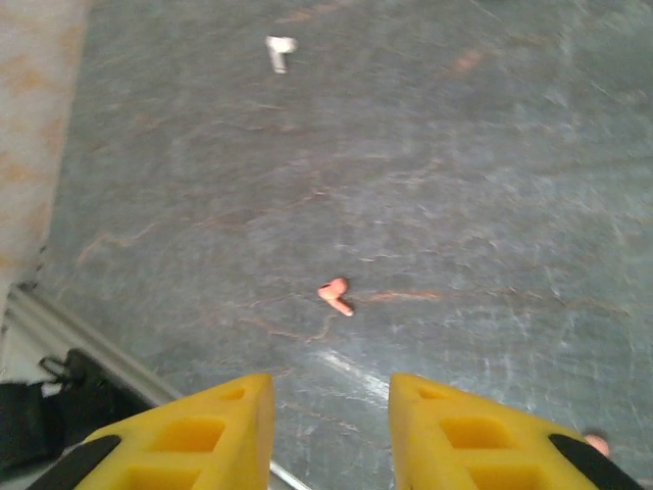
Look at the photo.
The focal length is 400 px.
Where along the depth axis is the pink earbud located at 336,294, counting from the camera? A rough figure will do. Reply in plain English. Somewhere near 322 millimeters.
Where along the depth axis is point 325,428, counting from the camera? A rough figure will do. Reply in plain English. Somewhere near 329 millimeters.
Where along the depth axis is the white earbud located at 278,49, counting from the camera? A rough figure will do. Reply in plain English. Somewhere near 358 millimeters.
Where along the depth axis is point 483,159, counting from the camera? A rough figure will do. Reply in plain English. Somewhere near 273 millimeters.
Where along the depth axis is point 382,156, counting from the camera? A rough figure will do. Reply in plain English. Somewhere near 311 millimeters.
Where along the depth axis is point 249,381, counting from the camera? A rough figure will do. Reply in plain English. Somewhere near 85 millimeters.
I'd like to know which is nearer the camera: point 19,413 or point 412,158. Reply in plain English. That's point 412,158.
